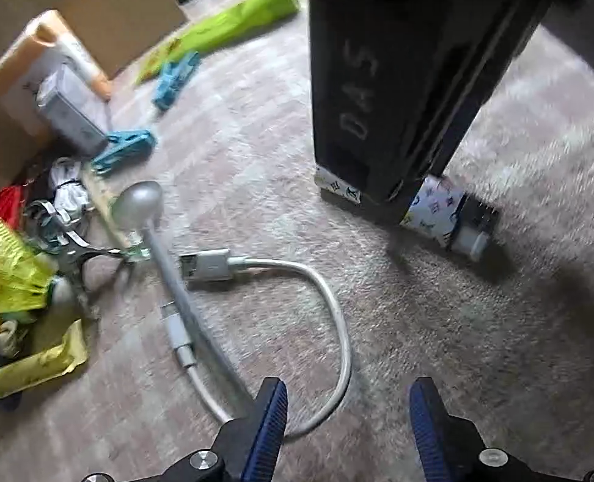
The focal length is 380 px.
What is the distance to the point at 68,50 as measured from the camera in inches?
9.80

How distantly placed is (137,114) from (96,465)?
0.249 m

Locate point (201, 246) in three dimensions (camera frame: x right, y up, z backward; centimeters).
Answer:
(-4.9, -0.2, -18.8)

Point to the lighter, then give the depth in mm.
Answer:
(441, 214), 144 mm

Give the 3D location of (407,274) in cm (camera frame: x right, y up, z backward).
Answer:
(4.4, -1.3, -14.5)

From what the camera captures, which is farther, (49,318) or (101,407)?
(49,318)

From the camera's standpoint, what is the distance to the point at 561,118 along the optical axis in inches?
5.89

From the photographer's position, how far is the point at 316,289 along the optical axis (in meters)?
0.156

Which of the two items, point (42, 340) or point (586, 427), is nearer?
point (586, 427)

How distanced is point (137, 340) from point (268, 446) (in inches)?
4.72

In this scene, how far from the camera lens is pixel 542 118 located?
15.3 cm

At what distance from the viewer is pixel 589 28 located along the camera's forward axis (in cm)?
14.4

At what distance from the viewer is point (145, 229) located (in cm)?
21.0

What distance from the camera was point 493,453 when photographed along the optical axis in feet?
0.214

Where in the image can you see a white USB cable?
[344, 346]

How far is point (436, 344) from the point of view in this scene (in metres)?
0.130

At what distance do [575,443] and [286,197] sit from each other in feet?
0.544

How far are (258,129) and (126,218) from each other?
9.8 cm

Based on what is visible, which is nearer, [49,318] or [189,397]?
[189,397]
